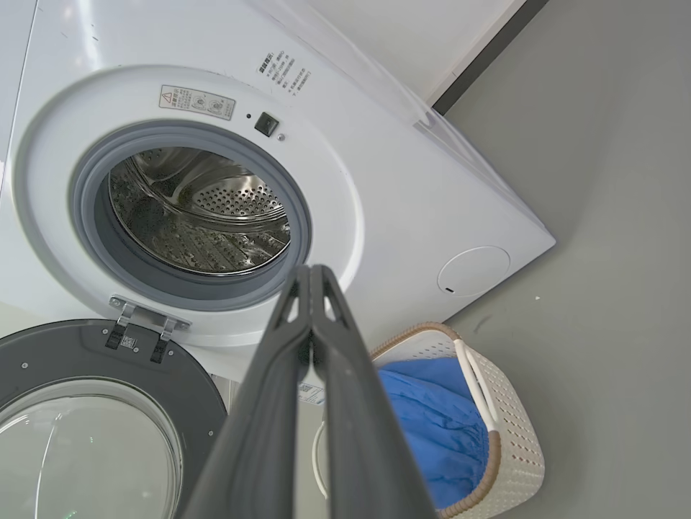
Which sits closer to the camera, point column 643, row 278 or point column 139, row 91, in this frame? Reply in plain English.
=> Point column 139, row 91 is the nearer one.
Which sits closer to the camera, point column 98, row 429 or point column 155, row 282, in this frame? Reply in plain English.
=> Point column 98, row 429 is the nearer one.
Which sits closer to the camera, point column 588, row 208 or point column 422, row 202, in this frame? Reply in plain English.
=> Point column 422, row 202 is the nearer one.
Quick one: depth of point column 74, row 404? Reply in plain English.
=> Maybe 47.5 cm.
